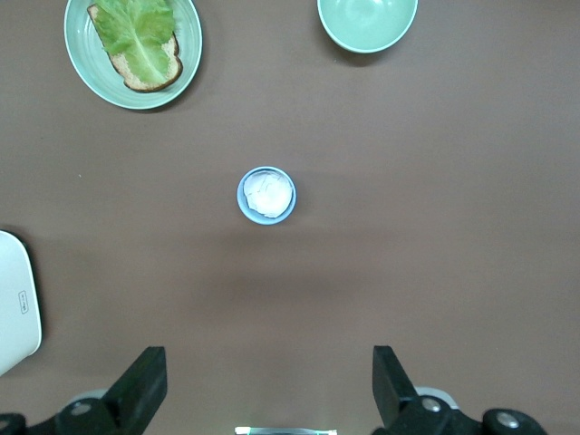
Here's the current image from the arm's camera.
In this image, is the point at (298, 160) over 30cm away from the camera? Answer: Yes.
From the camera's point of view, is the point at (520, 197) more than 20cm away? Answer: Yes.
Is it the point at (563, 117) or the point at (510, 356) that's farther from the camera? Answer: point at (510, 356)
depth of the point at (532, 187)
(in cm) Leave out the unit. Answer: 56.7
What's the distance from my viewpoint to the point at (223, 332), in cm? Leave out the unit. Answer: 62.5
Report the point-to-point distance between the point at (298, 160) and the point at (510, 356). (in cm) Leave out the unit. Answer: 51.8
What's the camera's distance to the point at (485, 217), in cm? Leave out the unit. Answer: 57.7
